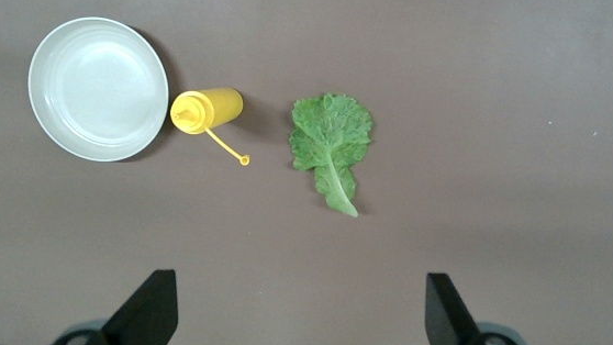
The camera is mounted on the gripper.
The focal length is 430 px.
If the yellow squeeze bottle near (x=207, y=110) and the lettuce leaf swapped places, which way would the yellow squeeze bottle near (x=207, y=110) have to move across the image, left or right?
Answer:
right
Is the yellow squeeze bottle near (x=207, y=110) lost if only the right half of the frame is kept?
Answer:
yes
